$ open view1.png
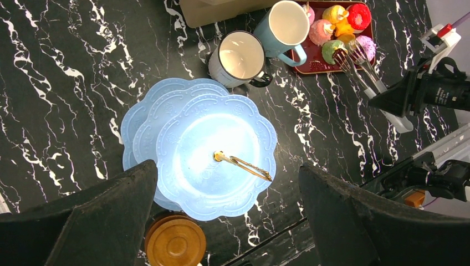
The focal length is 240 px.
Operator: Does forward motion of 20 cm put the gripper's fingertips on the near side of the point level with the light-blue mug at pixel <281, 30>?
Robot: yes
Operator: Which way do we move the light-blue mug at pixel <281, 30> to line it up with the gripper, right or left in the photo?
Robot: left
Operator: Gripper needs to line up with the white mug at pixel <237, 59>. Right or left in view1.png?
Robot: right
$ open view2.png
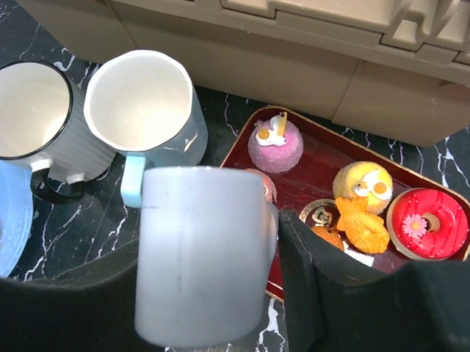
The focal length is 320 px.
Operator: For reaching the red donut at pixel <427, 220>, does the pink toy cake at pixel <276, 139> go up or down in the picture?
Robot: down
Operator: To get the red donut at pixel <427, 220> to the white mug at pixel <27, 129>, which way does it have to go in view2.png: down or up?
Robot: up
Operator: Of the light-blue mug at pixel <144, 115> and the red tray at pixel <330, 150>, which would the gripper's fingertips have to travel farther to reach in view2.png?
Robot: the red tray
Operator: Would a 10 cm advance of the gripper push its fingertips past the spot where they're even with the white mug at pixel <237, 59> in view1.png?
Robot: no
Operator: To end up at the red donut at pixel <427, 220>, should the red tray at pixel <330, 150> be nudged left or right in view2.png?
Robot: right
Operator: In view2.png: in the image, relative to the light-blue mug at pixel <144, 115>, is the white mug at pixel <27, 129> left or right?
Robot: left
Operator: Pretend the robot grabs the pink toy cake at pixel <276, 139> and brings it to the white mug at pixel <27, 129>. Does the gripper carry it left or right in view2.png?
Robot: left
